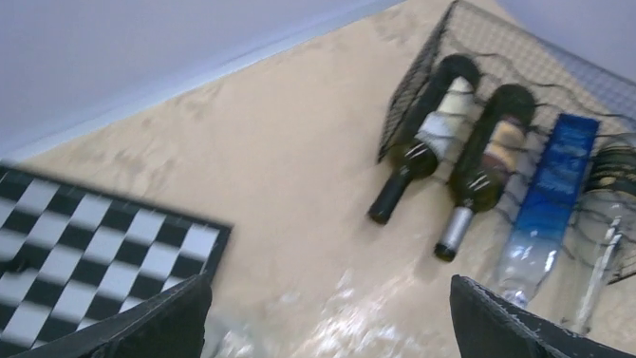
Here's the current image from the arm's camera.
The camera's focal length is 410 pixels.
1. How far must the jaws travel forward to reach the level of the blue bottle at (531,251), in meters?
0.215
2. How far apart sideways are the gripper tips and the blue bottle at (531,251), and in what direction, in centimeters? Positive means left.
-22.7
